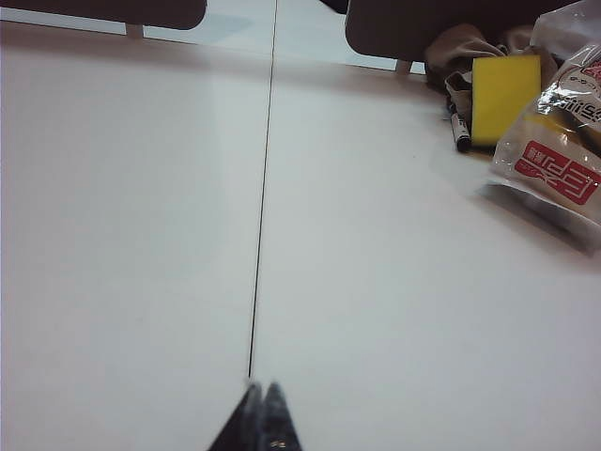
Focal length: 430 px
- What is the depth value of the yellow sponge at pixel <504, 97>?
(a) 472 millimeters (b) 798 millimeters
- a
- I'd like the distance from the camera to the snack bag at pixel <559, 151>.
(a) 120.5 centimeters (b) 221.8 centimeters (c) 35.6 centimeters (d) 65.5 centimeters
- c
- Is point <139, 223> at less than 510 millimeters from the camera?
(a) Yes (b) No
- a
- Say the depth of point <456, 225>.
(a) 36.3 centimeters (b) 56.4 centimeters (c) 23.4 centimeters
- a
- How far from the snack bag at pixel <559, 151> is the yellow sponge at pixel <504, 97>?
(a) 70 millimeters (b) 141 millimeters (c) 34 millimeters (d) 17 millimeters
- b
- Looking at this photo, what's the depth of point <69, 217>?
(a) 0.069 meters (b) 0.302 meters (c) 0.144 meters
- b
